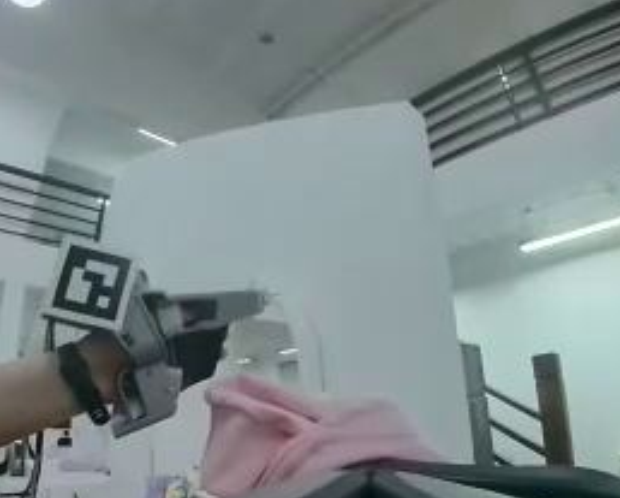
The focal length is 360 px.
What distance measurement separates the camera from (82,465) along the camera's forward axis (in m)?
2.10

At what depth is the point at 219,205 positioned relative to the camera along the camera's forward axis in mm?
1861

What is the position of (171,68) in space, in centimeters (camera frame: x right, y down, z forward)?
(-233.2, -297.4, 577.3)

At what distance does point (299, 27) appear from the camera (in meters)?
5.22

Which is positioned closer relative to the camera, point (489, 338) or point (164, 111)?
point (489, 338)

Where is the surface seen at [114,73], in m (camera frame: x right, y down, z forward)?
(-3.326, -2.942, 5.702)

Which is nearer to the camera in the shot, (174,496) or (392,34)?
(174,496)

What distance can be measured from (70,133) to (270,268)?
7.39 meters

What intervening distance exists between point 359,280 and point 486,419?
55.6 centimetres

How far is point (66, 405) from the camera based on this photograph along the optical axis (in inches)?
10.96

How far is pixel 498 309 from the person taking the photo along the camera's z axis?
3.32 m

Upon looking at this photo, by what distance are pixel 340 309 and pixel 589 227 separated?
8.843ft

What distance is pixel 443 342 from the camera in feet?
2.84

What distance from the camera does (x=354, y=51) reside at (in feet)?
18.07

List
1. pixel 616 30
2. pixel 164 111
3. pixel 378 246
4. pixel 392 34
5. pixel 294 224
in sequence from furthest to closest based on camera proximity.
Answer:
pixel 164 111
pixel 392 34
pixel 616 30
pixel 294 224
pixel 378 246

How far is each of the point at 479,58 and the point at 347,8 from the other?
2.30m

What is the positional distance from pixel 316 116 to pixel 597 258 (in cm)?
296.5

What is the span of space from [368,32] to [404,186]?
204.60 inches

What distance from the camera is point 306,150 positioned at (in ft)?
4.71

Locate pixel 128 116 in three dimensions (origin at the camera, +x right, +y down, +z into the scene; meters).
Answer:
(-3.446, -2.500, 6.612)

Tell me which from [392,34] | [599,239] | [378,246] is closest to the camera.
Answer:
[378,246]

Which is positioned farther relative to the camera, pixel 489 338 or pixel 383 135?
pixel 489 338

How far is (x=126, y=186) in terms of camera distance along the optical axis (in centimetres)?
345.4
